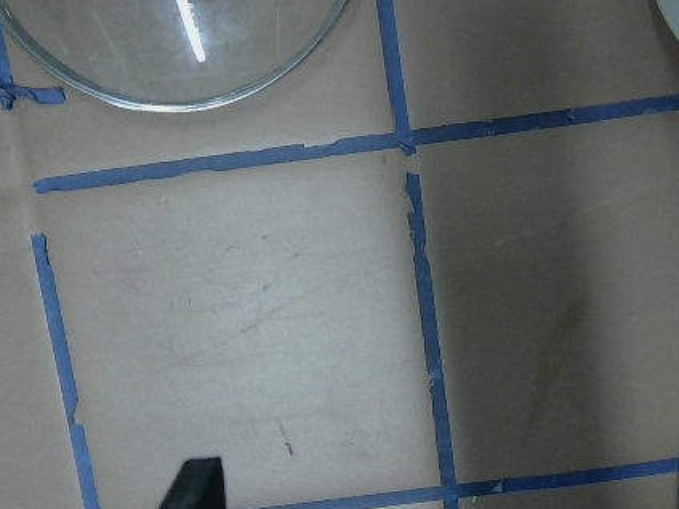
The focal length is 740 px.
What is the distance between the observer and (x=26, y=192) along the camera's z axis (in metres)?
0.483

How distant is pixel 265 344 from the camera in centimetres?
49.4

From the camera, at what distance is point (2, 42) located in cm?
46.4

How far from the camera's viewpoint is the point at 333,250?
0.476m

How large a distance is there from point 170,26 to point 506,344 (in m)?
0.292

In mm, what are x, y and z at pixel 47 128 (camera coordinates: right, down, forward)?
(-183, -79, 473)

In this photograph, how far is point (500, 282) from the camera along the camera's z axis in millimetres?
472

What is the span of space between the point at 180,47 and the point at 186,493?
368 millimetres

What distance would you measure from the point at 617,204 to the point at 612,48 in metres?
0.097

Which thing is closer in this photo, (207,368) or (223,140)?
(223,140)

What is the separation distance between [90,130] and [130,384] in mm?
168

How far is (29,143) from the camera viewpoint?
18.74 inches

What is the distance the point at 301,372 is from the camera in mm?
496

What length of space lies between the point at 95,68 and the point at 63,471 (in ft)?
0.887

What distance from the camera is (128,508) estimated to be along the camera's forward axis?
527mm

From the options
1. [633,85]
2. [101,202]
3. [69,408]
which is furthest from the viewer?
[69,408]

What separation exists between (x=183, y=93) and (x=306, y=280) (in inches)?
5.54

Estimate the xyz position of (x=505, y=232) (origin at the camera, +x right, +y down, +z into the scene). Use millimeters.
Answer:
(105, -14, 465)

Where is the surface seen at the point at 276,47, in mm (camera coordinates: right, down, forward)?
(-39, -127, 450)

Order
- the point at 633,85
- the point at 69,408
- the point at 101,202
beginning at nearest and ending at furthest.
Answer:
the point at 633,85
the point at 101,202
the point at 69,408

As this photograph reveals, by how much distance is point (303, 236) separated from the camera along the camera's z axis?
476 millimetres

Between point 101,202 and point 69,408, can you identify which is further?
point 69,408

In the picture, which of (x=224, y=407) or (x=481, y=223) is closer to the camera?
(x=481, y=223)
